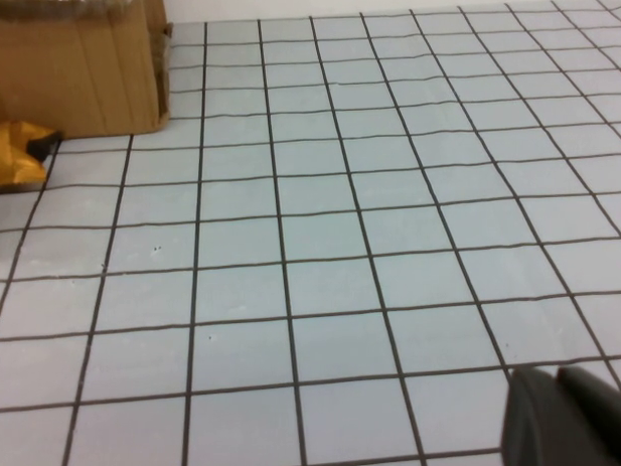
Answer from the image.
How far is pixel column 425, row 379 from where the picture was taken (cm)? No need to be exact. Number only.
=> 29
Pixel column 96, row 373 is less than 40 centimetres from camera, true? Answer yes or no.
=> Yes
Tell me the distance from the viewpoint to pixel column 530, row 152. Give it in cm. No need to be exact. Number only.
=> 43
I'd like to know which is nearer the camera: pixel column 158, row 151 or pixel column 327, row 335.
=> pixel column 327, row 335
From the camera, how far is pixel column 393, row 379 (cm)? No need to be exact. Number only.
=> 29
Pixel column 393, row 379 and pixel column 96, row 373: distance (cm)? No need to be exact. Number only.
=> 14
